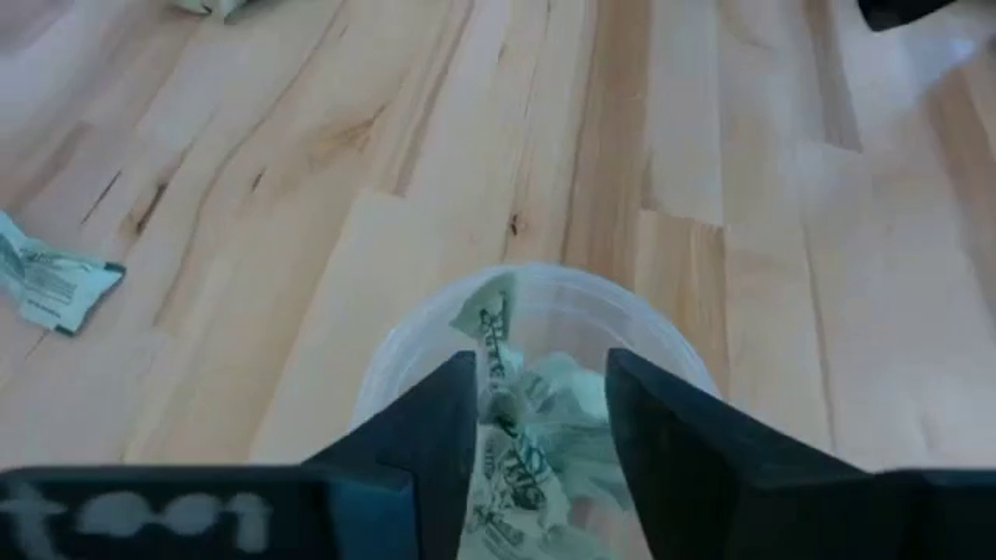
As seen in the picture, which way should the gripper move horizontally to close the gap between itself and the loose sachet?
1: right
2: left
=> 2
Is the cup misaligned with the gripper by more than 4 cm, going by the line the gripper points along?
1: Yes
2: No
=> 2
